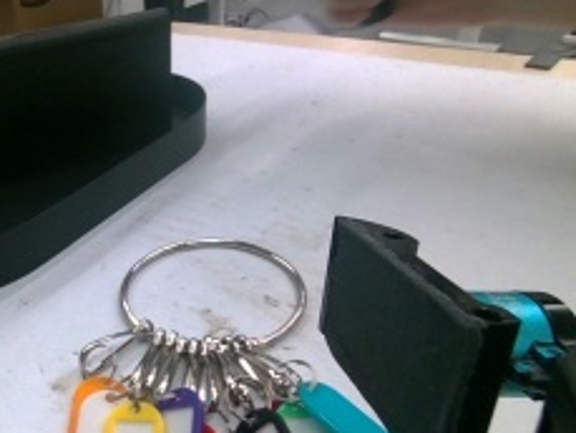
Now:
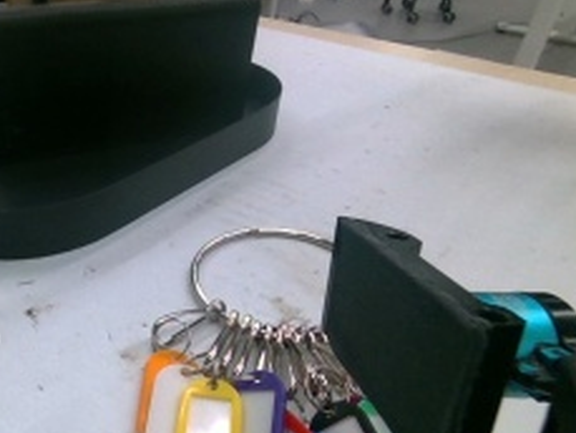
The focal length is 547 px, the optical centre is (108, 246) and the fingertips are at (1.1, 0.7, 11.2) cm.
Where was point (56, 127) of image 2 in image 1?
out of view
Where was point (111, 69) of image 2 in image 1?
[33, 99]
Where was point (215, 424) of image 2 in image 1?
out of view
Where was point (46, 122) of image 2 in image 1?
out of view
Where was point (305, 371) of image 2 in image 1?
[226, 382]
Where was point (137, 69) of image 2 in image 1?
[58, 96]
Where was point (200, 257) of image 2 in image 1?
[130, 277]
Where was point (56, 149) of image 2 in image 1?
out of view
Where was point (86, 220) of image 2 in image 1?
[15, 254]
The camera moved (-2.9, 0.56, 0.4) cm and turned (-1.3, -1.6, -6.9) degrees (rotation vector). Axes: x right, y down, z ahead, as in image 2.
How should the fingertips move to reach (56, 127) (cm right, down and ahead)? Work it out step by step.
Match in image 1: out of view, so can't triangulate
Estimated depth ≈ 35.7 cm
Right of the camera = (x − centre x) × depth / focal length = (56 − 108) × 35.7 / 547 = -3.4 cm
Down from the camera = (y − centre y) × depth / focal length = (127 − 246) × 35.7 / 547 = -7.8 cm
Offset = (right, down, depth) − fingertips = (-3.4, -7.8, 35.7) − (1.1, 0.7, 11.2) = (-4.5, -8.5, 24.5) cm
Would closing now pinch that exact spot? no
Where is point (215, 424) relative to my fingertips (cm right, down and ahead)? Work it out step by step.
Match in image 1: out of view, so can't triangulate
Estimated depth ≈ 18.5 cm
Right of the camera = (x − centre x) × depth / focal length = (215 − 108) × 18.5 / 547 = 3.6 cm
Down from the camera = (y − centre y) × depth / focal length = (424 − 246) × 18.5 / 547 = 6.0 cm
Offset = (right, down, depth) − fingertips = (3.6, 6.0, 18.5) − (1.1, 0.7, 11.2) = (2.5, 5.3, 7.3) cm
Would closing now pinch that exact spot? no
